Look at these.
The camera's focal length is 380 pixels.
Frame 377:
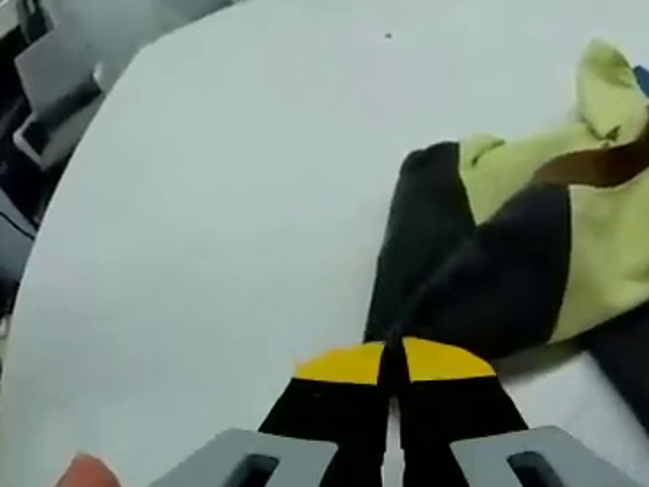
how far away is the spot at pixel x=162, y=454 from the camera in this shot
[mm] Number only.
171
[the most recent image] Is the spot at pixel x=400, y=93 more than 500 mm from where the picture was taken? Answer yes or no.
no
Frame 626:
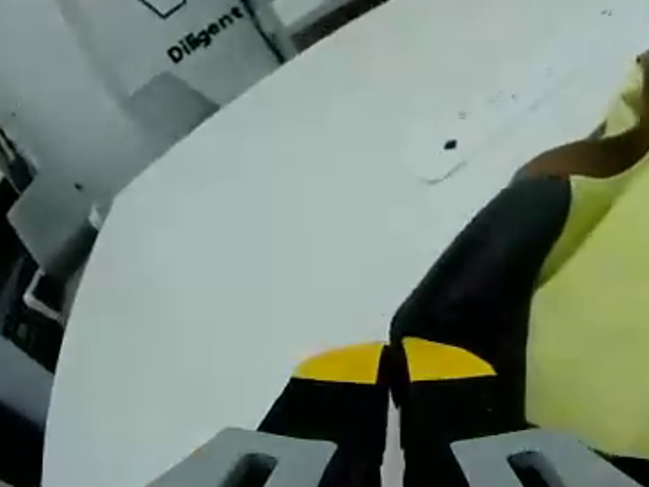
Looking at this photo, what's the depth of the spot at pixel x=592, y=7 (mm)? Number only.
249
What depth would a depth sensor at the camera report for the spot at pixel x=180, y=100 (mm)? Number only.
1600
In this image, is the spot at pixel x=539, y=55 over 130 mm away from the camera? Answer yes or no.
yes
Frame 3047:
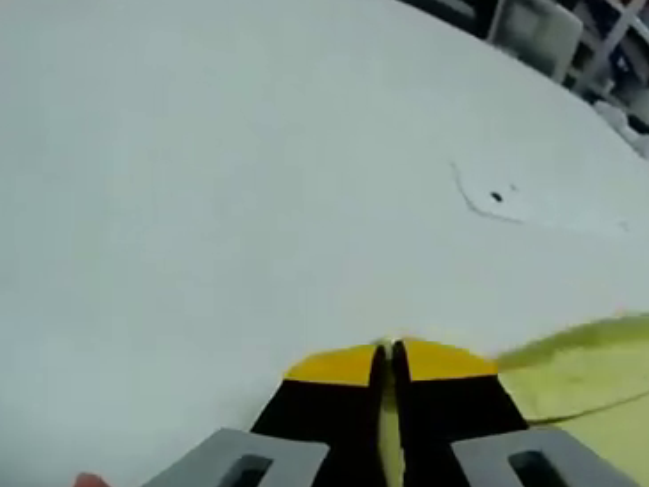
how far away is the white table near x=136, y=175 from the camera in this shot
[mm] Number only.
158
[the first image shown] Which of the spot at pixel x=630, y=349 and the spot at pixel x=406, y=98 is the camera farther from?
spot at pixel x=406, y=98
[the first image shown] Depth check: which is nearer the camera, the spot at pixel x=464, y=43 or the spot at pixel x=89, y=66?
spot at pixel x=464, y=43
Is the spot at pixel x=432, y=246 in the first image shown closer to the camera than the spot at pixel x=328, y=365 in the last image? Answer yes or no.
no
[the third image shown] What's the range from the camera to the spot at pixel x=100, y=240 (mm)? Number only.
133
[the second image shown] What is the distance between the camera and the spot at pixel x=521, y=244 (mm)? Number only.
131
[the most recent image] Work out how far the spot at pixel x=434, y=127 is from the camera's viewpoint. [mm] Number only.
298
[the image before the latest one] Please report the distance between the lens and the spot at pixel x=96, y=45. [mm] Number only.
1750
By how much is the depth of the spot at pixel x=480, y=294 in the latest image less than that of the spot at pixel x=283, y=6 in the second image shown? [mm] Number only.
1325
